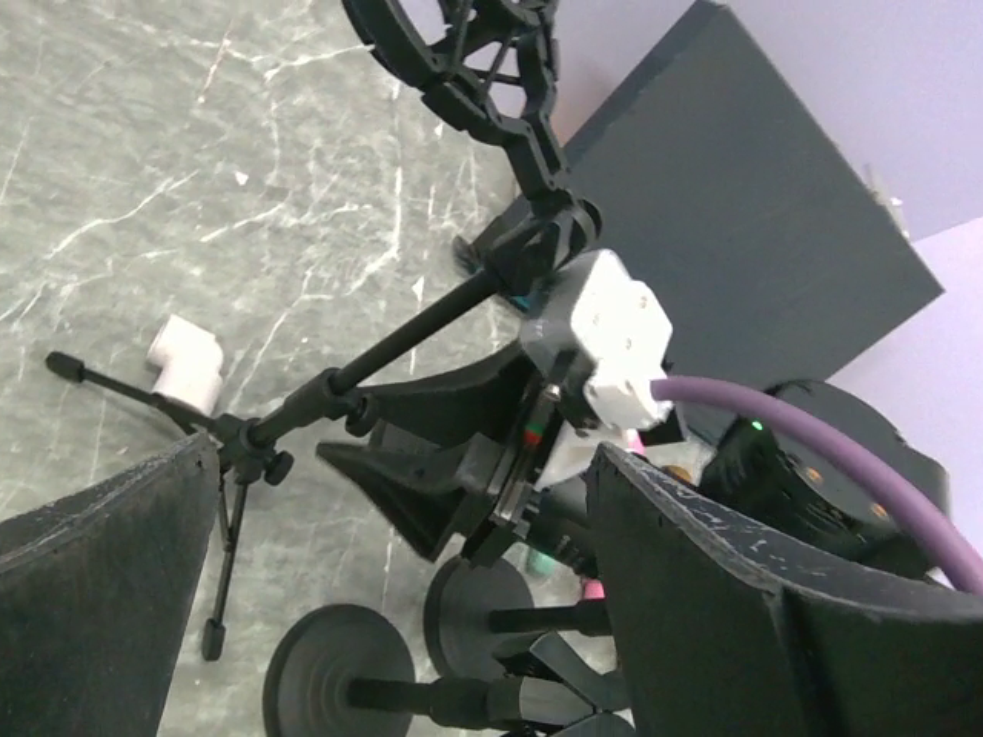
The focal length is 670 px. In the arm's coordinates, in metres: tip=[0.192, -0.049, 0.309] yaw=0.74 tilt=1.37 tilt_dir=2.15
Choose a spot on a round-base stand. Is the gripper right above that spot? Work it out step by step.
Round-base stand: at (343, 645)
Spot straight below the gripper: (69, 576)
Error right in the picture: about 0.170 m
Error up in the picture: about -0.029 m
Picture right, in the arm's axes = (cos(yaw), sin(yaw)) = (cos(0.74), sin(0.74)) = (0.738, 0.674)
Picture up, in the arm's axes = (-sin(yaw), cos(yaw)) = (-0.674, 0.738)
Move = error right * picture right + error up * picture up = 0.170 * (0.738, 0.674) + (-0.029) * (-0.674, 0.738) = (0.145, 0.093) m
Target = tip + move = (0.192, -0.049) + (0.145, 0.093) = (0.337, 0.044) m
Length of the move = sqrt(0.145^2 + 0.093^2) = 0.172 m
Lined up (within 0.02 m)? 0.172 >= 0.02, so no
